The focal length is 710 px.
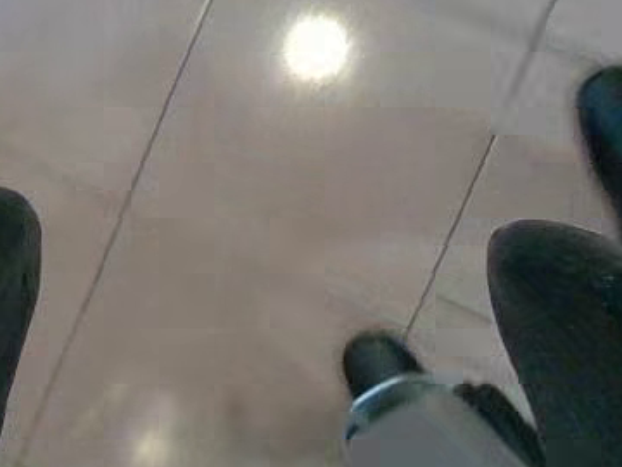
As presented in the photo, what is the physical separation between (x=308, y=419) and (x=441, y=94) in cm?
32.6

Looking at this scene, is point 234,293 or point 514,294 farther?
point 234,293

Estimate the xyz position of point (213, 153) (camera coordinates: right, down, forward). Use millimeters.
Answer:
(-93, -76, 658)

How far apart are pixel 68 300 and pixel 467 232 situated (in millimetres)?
386

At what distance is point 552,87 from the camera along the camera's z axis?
63.5 cm

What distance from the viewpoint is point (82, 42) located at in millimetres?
648

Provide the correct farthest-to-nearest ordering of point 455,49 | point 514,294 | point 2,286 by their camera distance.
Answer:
point 455,49 > point 514,294 > point 2,286

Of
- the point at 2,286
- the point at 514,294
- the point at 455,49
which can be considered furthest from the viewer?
the point at 455,49

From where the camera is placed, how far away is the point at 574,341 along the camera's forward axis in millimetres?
83

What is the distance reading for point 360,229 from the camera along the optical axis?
0.66 m

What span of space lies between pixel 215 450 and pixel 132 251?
0.21 metres

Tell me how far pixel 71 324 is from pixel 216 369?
0.497 ft

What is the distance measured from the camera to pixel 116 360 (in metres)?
0.68

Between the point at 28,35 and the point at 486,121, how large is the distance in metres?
0.44

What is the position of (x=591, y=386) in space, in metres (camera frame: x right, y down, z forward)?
(0.030, 0.016, 0.080)

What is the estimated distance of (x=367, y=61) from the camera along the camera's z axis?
0.64 metres

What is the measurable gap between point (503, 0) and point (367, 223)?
230 millimetres

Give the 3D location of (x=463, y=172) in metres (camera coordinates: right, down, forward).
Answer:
(0.135, -0.056, 0.650)

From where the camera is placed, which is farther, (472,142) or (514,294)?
(472,142)

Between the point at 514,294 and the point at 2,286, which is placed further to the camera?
the point at 514,294

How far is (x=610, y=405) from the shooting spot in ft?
0.25

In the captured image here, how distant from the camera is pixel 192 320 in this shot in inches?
26.65

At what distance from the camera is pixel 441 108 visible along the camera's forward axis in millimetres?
641
